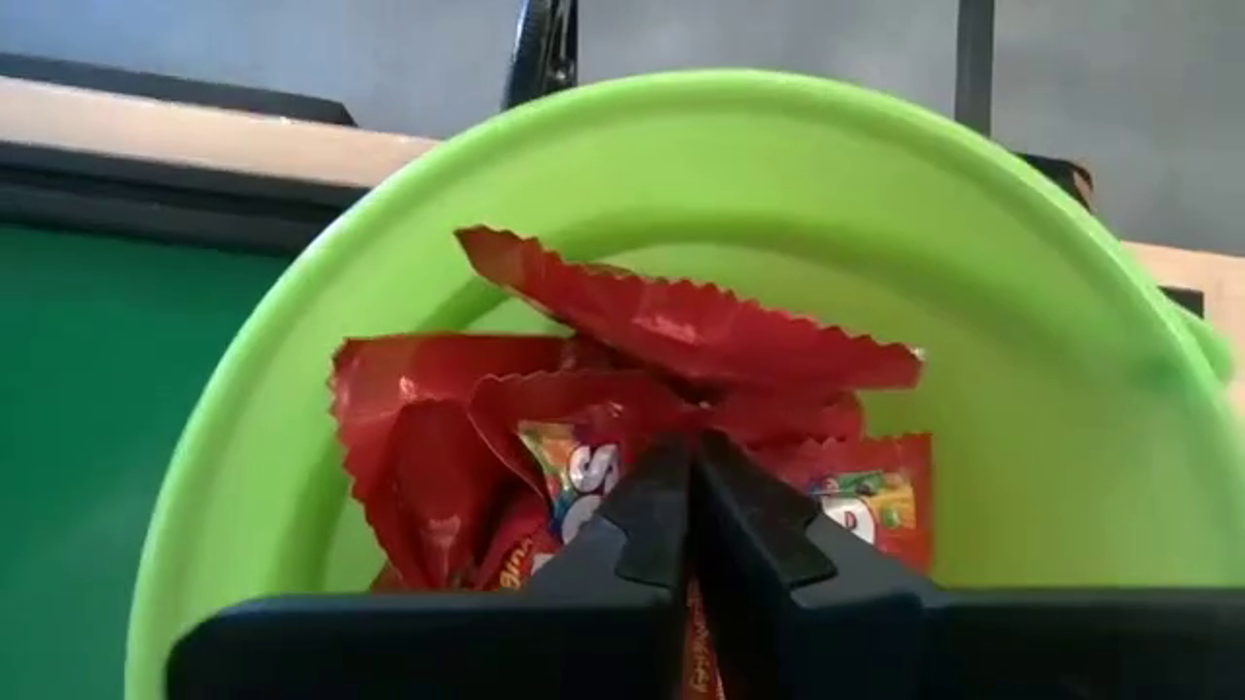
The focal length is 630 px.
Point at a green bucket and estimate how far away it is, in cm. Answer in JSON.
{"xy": [781, 185], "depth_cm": 10.6}
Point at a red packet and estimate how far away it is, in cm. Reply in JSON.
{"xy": [681, 323], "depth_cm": 9.9}
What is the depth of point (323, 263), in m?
0.08
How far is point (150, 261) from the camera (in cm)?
18.7
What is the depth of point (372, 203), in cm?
8.2
